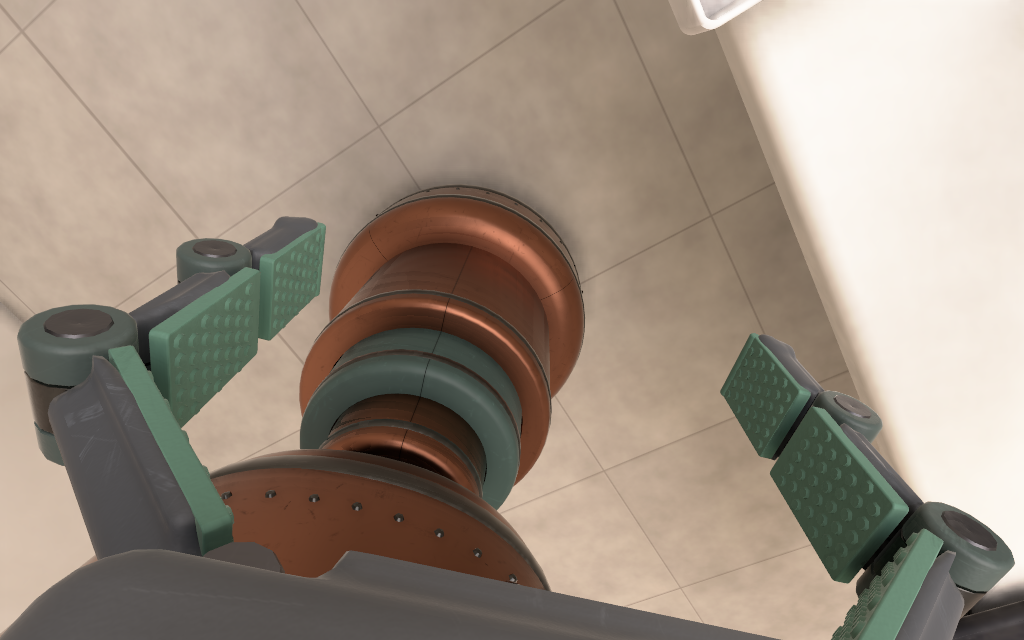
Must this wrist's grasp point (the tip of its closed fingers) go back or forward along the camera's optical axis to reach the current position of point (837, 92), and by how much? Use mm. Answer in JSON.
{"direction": "forward", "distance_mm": 150}

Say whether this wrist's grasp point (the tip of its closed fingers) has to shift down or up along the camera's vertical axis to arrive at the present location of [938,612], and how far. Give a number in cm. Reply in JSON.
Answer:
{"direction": "down", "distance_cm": 5.2}

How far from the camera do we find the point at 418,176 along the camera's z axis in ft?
3.570

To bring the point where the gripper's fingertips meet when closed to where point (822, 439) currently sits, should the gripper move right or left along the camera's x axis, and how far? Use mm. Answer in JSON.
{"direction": "right", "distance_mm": 68}

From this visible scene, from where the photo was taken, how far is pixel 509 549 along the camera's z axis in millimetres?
405

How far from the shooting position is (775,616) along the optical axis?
1.579 m

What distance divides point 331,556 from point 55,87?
4.144ft

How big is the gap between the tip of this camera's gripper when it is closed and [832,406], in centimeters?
8.7

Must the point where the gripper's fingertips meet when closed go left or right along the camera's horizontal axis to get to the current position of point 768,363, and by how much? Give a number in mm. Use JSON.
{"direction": "right", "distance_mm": 69}

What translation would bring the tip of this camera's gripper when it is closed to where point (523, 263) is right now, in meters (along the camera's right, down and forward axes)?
(0.013, -0.100, 0.775)

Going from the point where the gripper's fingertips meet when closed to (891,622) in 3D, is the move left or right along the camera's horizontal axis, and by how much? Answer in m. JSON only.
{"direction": "right", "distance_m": 0.049}

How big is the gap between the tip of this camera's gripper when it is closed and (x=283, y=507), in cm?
26.6

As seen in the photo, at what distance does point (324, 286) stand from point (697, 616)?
146.0 cm

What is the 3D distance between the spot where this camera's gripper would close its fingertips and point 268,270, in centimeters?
8.0

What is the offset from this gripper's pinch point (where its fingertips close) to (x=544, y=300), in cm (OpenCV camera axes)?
(5.3, -3.4, 80.3)

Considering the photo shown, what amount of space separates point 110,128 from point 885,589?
1411mm

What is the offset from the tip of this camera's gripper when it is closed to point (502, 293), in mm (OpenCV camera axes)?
(-22, -39, 642)

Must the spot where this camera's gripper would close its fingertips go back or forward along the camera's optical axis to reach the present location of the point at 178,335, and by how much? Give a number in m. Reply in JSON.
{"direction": "back", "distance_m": 0.074}

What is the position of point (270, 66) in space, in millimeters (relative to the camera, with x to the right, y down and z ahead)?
(-470, -494, 1016)

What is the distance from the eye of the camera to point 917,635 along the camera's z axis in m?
0.077
